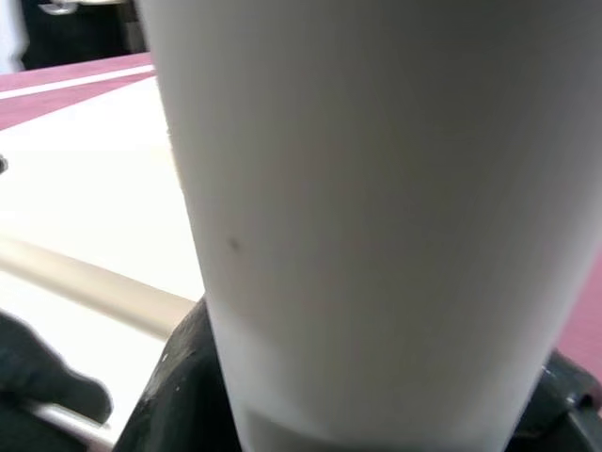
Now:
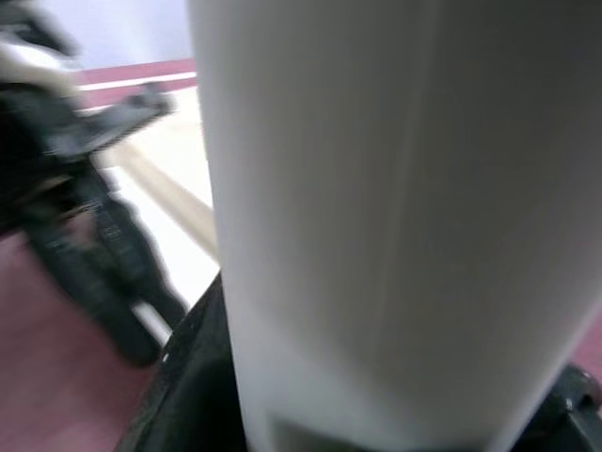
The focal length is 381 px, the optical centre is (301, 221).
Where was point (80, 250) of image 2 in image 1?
out of view
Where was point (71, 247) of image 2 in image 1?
out of view
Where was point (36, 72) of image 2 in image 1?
out of view
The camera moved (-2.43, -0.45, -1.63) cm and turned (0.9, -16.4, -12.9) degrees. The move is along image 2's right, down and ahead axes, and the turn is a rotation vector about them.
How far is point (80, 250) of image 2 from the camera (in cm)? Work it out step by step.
Match in image 1: out of view, so can't triangulate
Depth by eye ~ 13.8 cm
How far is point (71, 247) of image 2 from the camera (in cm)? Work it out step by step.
Match in image 1: out of view, so can't triangulate
Depth by eye ~ 13.7 cm
